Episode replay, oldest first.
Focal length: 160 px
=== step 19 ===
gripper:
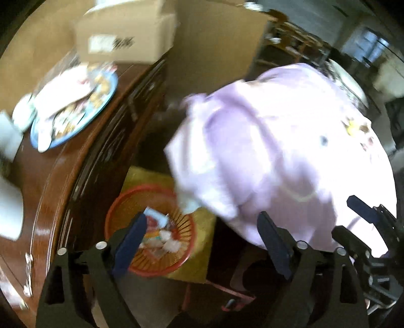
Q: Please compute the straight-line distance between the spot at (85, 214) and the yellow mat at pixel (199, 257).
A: 0.38 m
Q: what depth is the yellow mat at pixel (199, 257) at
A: 0.46 m
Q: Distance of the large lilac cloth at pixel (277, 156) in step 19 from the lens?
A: 0.20 m
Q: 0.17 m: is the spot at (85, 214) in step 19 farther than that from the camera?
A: yes
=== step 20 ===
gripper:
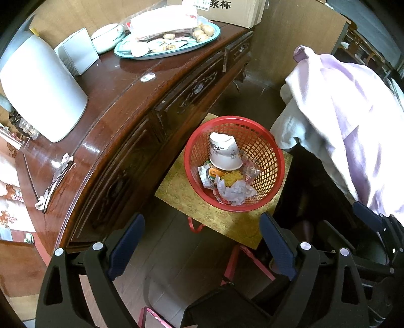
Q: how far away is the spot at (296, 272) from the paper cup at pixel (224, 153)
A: 0.31 m
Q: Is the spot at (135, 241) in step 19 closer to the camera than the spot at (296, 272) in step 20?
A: no
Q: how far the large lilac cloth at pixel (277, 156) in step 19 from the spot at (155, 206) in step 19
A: 0.35 m
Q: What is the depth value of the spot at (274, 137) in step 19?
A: 0.21 m
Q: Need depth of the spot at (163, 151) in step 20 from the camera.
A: 0.43 m
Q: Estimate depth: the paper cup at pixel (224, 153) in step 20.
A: 0.35 m
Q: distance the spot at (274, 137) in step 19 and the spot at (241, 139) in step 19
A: 0.05 m
